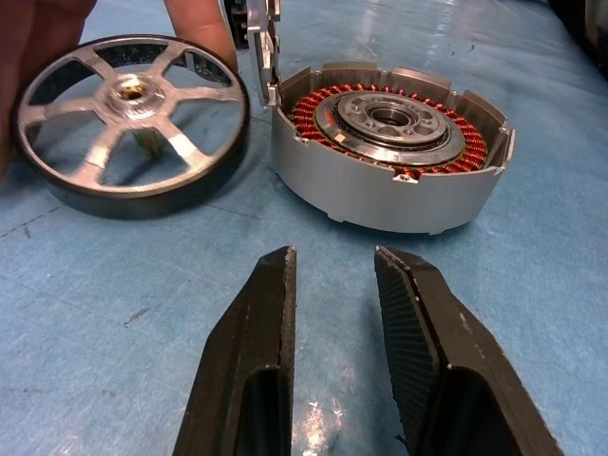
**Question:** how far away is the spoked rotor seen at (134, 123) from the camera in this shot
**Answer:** ~13.2 centimeters

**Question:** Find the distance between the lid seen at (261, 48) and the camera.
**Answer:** ~10.3 centimeters

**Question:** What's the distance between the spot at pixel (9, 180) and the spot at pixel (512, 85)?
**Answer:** ~30.6 centimeters

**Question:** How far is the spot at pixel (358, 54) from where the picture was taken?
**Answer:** ~28.1 centimeters

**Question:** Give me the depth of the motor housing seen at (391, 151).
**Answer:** ~13.2 centimeters

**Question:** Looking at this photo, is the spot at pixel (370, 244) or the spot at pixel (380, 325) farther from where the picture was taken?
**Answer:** the spot at pixel (370, 244)

